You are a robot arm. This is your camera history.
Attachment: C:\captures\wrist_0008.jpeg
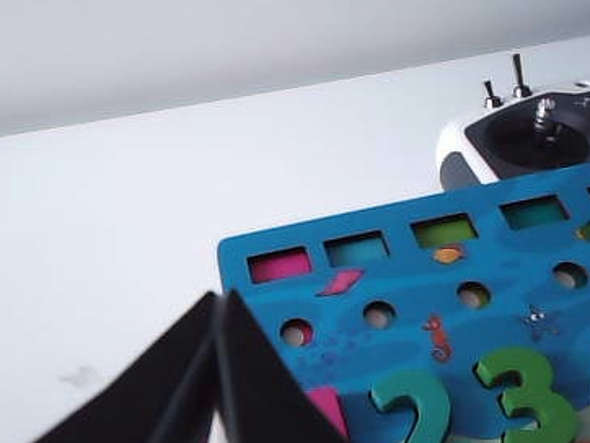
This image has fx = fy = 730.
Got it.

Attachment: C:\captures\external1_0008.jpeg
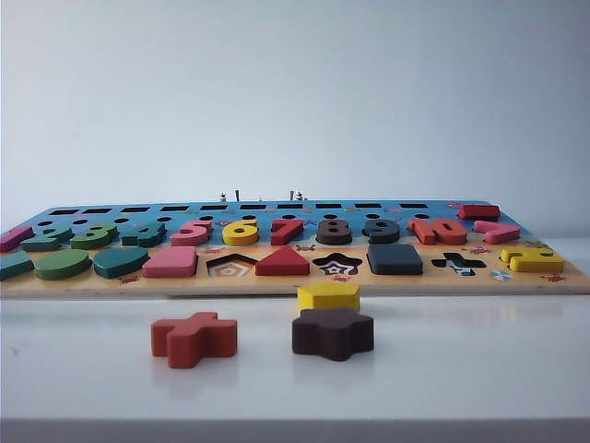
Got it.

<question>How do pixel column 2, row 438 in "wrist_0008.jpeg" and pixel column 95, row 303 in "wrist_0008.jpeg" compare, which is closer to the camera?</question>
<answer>pixel column 2, row 438 in "wrist_0008.jpeg"</answer>
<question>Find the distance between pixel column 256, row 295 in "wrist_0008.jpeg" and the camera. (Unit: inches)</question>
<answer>11.8</answer>
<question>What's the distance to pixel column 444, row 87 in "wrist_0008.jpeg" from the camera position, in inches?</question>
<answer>21.8</answer>
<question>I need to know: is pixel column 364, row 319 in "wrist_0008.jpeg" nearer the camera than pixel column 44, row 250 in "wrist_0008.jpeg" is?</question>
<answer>yes</answer>
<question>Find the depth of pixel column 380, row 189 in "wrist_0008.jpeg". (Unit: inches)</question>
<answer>18.0</answer>
